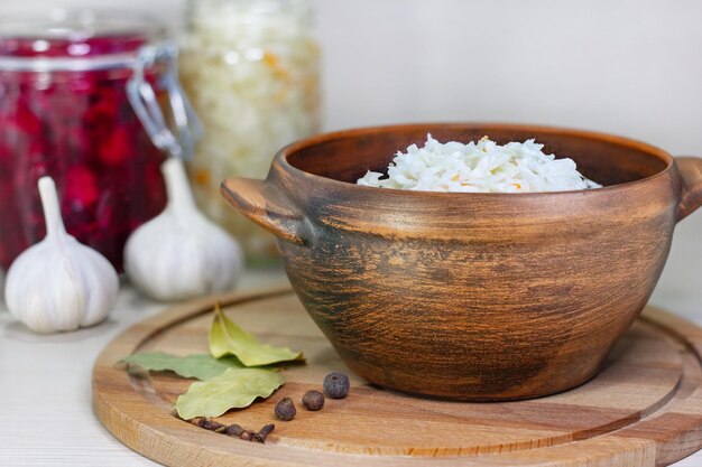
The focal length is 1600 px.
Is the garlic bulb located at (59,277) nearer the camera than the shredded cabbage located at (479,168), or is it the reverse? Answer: the shredded cabbage
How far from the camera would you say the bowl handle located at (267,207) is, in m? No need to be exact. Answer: 0.64 m
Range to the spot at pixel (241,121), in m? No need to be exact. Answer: 0.83 m
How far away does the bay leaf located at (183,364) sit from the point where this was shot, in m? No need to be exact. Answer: 0.68 m
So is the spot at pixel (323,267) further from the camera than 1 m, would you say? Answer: nope
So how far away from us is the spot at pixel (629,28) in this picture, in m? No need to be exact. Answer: 0.84 m
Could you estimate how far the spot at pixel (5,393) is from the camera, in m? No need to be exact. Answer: 0.69 m
